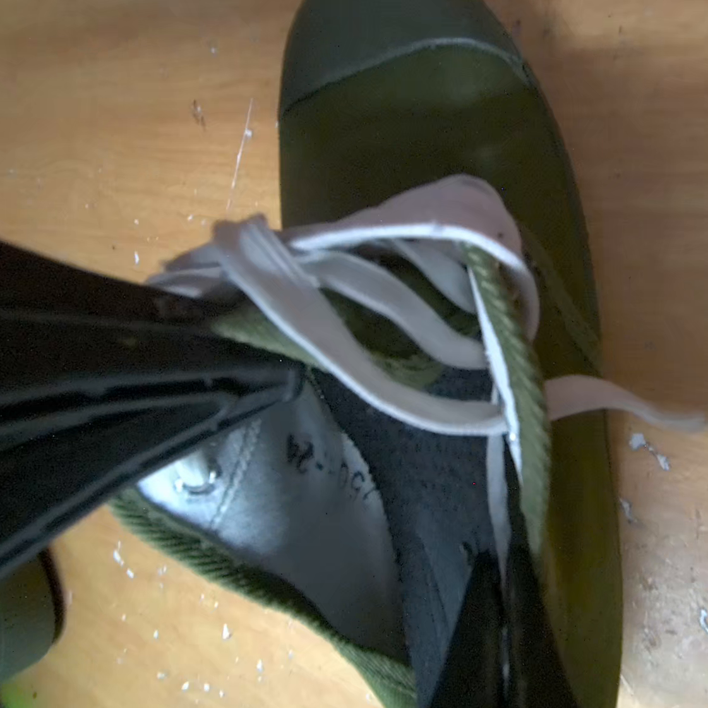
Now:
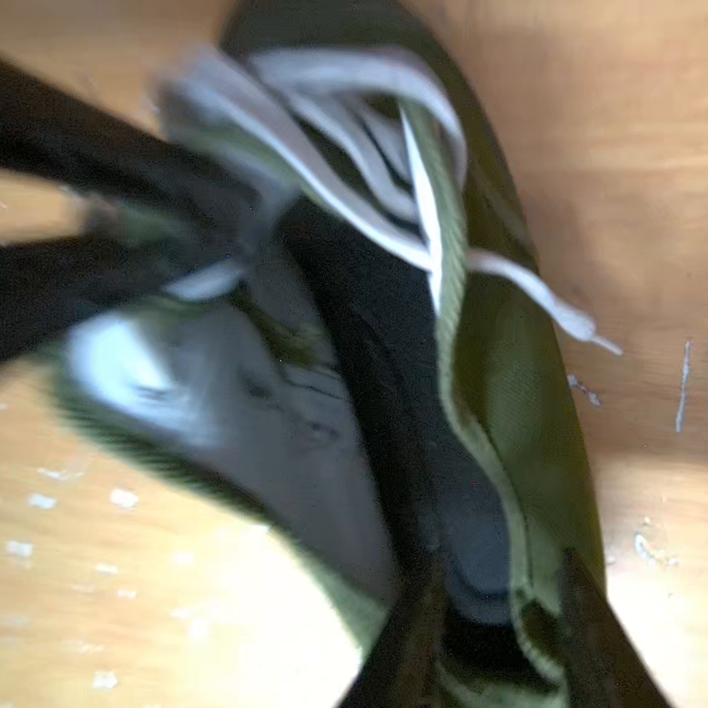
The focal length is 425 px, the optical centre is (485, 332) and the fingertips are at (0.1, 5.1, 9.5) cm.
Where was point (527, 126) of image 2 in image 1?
[604, 158]
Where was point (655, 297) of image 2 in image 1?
out of view
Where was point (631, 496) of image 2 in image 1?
[697, 569]
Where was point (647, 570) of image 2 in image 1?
out of view
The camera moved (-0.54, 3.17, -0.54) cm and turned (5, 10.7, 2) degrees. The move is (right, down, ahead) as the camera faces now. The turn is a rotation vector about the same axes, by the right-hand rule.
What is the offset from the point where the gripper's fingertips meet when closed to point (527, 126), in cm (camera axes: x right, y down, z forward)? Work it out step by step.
In image 1: (604, 158)
Lens distortion: small
With the camera's turn undone = (604, 158) rotated by (-5, -10.7, -2) degrees = (514, 202)
Shift in y = 202 - 126 = 76 px
Pixels from centre = 202 - 332 = -130 px
Depth = (focal length * move down - pixels from centre * move ahead) / shift = (425 * 3.17 - (-130) * (-0.54)) / 76 = (1347.25 - 70.2) / 76 = 1277.05 / 76 = 16.8 cm
Right of the camera ~ 1.6 cm
Down from the camera ~ -7.6 cm
Offset = (right, down, depth) - fingertips = (1.6, -7.6, 16.8) - (0.1, 5.1, 9.5) = (1.5, -12.7, 7.3) cm
Between the fingers? no
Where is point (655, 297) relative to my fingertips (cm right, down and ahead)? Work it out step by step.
In image 1: out of view, so can't triangulate
Estimated depth ~ 16.0 cm
Right of the camera = (x - centre x) * depth / focal length = (655 - 485) * 16.0 / 425 = 6.4 cm
Down from the camera = (y - centre y) * depth / focal length = (297 - 332) * 16.0 / 425 = -1.3 cm
Offset = (right, down, depth) - fingertips = (6.4, -1.3, 16.0) - (0.1, 5.1, 9.5) = (6.3, -6.4, 6.5) cm
Between the fingers? no
